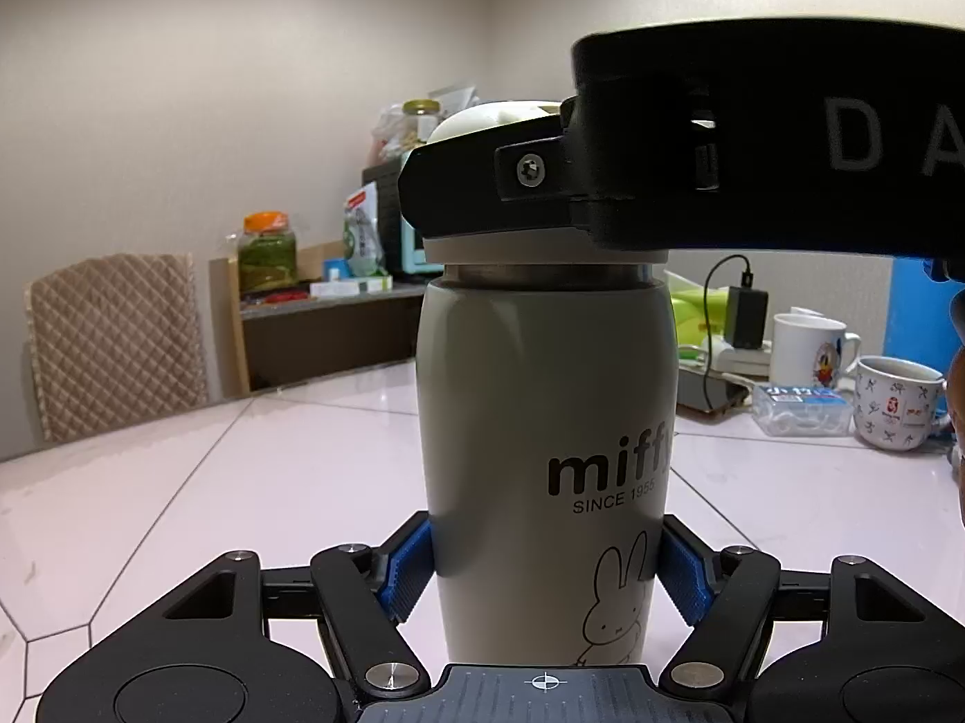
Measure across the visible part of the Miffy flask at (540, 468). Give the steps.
Physical span ≈ 5.8 cm
Opposite edges: (424, 463), (668, 474)
Span in pixels = √((668 − 424)² + (474 − 463)²) = 244 px
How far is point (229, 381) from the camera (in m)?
1.105
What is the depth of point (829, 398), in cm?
41.6
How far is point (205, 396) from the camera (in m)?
1.005
